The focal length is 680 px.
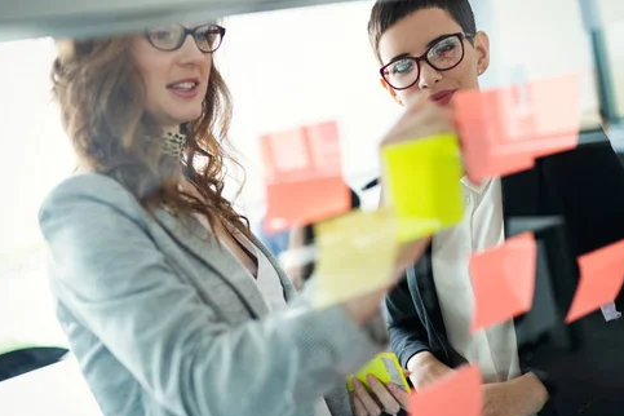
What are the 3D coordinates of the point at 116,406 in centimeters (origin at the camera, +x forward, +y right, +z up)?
(67, -19, -20)

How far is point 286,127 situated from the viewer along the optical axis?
0.74 m

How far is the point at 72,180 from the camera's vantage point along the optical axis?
63cm

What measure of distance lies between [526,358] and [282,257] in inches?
17.4

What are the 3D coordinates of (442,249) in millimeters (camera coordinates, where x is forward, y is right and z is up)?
(843, 162, -52)

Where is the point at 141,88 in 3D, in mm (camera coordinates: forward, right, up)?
(665, -166, 116)

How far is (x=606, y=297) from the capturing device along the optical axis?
41.6 inches

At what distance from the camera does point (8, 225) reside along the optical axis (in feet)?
2.02

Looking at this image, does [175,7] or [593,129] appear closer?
[175,7]

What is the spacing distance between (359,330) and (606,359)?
579mm

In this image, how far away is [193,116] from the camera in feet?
2.33

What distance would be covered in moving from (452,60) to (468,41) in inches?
1.8

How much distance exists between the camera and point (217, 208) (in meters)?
0.73

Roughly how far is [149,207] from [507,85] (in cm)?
53

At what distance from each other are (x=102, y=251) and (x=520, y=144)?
589 mm

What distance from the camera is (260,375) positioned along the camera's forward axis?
65 cm

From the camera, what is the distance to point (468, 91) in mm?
888

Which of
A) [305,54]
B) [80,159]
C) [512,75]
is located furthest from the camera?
[512,75]

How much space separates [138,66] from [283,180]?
0.61ft

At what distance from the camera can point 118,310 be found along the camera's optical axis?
0.62m

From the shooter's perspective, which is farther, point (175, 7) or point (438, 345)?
point (438, 345)

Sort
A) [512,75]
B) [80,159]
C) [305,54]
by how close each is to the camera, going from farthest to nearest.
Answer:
1. [512,75]
2. [305,54]
3. [80,159]

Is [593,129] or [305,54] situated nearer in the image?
[305,54]
